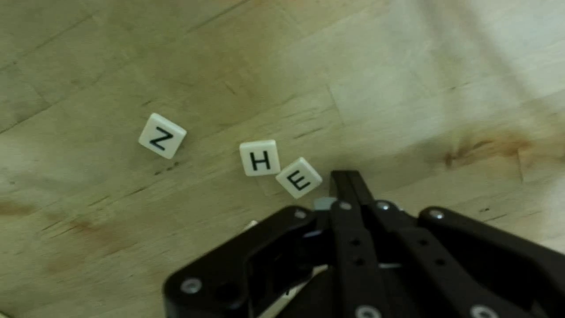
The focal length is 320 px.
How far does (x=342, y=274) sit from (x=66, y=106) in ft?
0.518

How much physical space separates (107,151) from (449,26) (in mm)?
177

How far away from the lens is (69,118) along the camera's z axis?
166 millimetres

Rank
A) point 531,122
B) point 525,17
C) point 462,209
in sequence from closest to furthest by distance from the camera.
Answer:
point 525,17 → point 531,122 → point 462,209

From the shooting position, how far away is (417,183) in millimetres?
176

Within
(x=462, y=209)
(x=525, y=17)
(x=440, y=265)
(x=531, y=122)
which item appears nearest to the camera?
(x=440, y=265)

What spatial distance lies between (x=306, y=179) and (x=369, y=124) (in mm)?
43

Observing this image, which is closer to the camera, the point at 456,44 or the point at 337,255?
the point at 337,255

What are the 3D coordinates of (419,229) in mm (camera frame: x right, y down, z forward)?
(43, 22, 104)

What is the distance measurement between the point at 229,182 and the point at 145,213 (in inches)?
2.28

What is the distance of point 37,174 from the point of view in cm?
18.4

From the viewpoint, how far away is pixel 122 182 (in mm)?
184

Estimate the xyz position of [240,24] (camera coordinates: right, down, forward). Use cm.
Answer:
(-1.9, -5.9, 14.0)

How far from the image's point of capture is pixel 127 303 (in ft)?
0.780

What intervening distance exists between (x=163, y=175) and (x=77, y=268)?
0.107 meters

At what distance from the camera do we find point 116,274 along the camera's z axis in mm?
222

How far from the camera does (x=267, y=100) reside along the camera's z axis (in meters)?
0.157

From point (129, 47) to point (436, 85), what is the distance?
0.463 ft

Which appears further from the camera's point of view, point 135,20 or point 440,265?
point 135,20

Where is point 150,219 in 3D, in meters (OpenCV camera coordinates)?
(-0.082, 0.036, 0.197)

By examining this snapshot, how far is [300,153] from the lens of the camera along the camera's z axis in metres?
0.170

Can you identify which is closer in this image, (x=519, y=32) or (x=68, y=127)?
(x=519, y=32)

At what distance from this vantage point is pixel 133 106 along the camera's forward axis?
0.161 m
